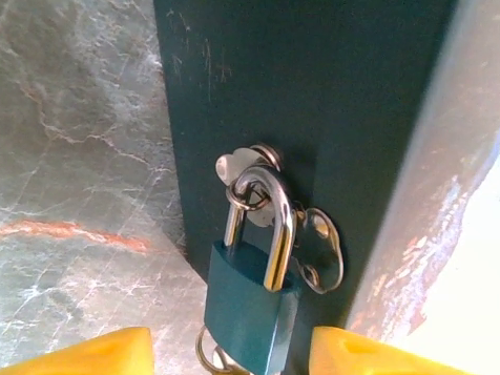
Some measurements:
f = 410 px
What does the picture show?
A teal padlock with a shiny shackle hangs from metal fittings on a dark panel, with yellow gripper fingers at the bottom edge.

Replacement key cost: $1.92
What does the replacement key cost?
It costs $1.92.

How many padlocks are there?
There is one padlock.

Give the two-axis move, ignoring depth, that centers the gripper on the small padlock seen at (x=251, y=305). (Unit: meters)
Right 0.005 meters, up 0.009 meters

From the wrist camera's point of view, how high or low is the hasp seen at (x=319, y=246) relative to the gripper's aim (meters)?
Up 0.025 meters

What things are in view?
In view are a padlock, metal fittings, metal rings, a dark panel, a grey veined stone-like surface and two yellow gripper fingers.

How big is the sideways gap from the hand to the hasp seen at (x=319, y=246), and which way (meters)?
Right 0.019 meters

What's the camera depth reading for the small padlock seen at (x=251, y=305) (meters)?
Roughly 0.093 meters

